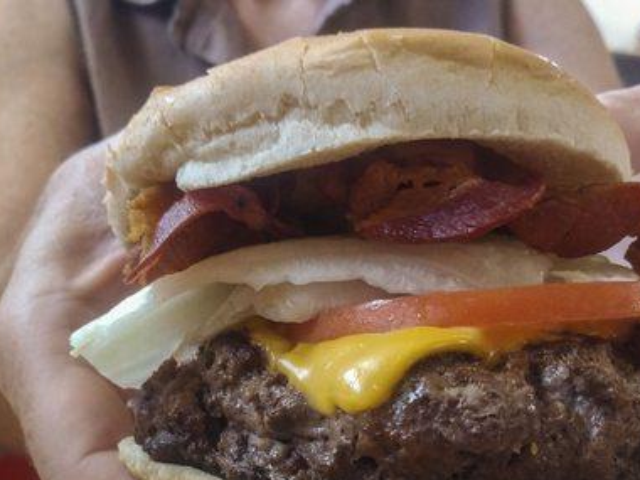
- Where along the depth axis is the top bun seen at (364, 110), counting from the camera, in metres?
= 0.258
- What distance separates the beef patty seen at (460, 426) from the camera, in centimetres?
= 25.7
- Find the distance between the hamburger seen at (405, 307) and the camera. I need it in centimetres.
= 26.7
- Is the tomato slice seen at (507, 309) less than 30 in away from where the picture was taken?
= yep
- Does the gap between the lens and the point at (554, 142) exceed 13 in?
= nope
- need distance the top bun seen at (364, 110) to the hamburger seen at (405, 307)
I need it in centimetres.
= 3.7
